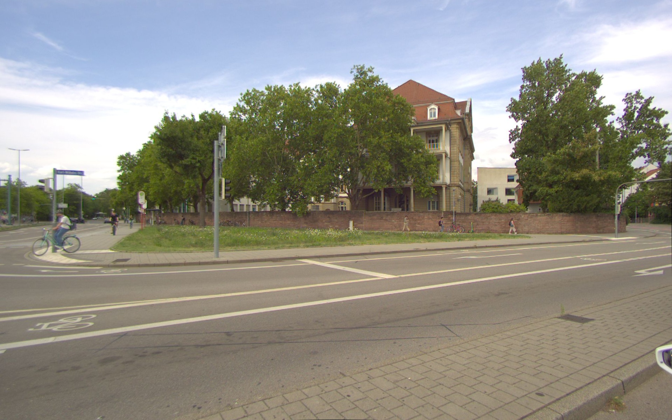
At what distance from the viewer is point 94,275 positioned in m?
9.77

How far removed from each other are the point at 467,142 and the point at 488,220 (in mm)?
32548

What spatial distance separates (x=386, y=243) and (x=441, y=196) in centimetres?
3096

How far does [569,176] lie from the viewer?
39.0 meters

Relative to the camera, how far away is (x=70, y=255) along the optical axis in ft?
44.5

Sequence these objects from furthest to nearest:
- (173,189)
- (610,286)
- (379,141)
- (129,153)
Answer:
(129,153), (173,189), (379,141), (610,286)

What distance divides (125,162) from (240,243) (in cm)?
5780

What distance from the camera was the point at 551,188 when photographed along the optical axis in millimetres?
39995

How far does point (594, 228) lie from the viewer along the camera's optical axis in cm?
4057

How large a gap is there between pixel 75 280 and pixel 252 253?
6608 millimetres

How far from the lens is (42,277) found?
30.2 feet

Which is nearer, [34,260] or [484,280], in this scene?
[484,280]

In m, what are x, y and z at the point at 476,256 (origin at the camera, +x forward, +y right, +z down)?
(14.23, 5.70, 1.75)

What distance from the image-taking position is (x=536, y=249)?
17.6 metres

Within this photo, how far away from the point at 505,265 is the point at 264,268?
7.98m

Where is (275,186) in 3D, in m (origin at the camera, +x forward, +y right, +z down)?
(44.54, -8.18, -3.28)

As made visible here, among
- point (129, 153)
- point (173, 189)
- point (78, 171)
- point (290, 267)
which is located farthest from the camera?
point (129, 153)

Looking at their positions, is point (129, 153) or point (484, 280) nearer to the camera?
point (484, 280)

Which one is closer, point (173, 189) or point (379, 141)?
point (379, 141)

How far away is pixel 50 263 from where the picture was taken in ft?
39.8

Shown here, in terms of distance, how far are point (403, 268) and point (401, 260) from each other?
216 cm

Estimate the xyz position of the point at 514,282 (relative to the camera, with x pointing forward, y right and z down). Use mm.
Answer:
(8230, 4207, 1602)

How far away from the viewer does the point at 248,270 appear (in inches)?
424
